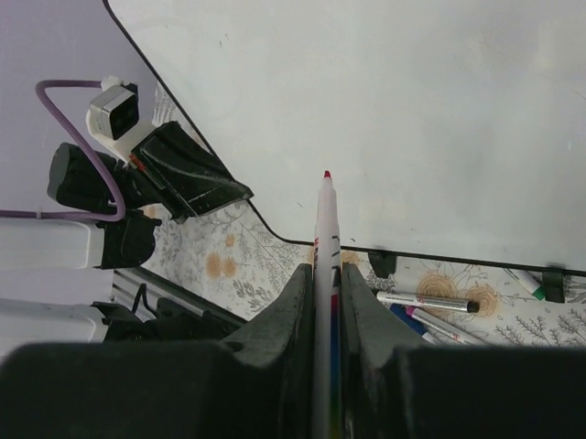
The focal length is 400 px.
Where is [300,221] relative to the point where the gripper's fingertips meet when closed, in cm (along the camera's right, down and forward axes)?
(-0.4, -1.8, 27.2)

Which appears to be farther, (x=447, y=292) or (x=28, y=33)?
(x=28, y=33)

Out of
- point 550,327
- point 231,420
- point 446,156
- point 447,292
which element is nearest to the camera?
point 231,420

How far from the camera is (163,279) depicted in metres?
0.718

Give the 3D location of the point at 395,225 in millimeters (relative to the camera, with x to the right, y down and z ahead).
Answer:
(89, 5, 338)

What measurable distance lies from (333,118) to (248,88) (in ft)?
0.252

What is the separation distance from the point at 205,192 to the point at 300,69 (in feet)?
0.699

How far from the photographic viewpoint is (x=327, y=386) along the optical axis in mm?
93

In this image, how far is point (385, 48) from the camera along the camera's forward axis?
0.749ft

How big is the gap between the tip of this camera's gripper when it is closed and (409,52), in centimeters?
14.6

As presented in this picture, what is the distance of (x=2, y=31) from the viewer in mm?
687

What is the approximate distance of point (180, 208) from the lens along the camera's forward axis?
1.526 ft

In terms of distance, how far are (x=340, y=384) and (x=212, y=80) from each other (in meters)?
0.301

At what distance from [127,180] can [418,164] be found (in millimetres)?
346

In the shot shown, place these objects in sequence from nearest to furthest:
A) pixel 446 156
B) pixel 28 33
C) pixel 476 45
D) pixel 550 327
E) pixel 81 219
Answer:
pixel 476 45 → pixel 446 156 → pixel 550 327 → pixel 81 219 → pixel 28 33

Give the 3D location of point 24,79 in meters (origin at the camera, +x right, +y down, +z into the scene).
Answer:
(-0.456, -0.240, 0.717)

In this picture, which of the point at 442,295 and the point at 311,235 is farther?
the point at 311,235

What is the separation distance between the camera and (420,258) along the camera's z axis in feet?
1.219

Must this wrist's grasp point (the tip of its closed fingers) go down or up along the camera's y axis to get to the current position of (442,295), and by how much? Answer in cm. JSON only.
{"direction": "down", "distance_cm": 5.1}

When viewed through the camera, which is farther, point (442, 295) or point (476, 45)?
point (442, 295)

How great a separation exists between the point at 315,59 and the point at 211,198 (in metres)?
0.232

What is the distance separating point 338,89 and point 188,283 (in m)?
0.479

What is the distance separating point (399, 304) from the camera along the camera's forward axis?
1.234 feet

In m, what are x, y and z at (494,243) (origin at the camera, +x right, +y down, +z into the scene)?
(0.153, 0.018, 0.286)

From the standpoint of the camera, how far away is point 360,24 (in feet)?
0.742

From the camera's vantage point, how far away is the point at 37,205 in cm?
75.9

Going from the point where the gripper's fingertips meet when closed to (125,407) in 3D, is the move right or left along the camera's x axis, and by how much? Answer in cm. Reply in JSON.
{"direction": "left", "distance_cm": 2.6}
